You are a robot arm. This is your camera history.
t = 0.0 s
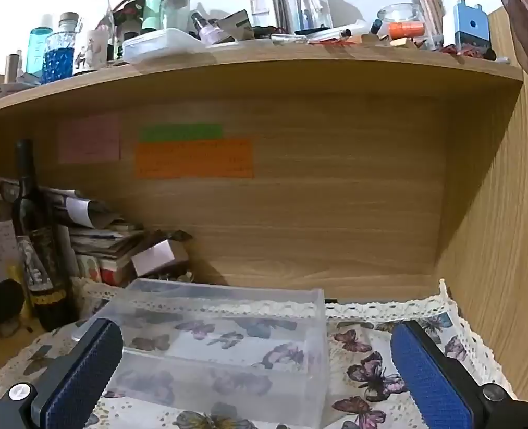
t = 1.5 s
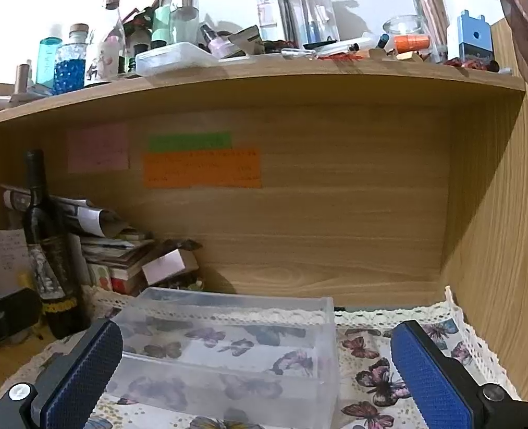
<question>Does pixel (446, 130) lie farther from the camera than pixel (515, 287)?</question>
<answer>Yes</answer>
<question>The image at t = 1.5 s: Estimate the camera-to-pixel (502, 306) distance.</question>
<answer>29.1 cm</answer>
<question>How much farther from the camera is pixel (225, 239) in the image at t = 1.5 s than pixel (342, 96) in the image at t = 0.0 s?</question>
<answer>8.2 cm</answer>
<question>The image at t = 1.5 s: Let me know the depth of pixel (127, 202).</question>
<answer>55.5 cm</answer>
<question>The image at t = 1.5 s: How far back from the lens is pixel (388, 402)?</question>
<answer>28.9 cm</answer>
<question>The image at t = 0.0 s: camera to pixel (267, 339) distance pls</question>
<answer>40.8 cm</answer>
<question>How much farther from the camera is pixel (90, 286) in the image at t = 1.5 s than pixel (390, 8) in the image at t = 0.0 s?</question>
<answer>12.1 cm</answer>
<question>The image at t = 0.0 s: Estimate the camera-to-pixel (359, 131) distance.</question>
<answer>47.4 cm</answer>
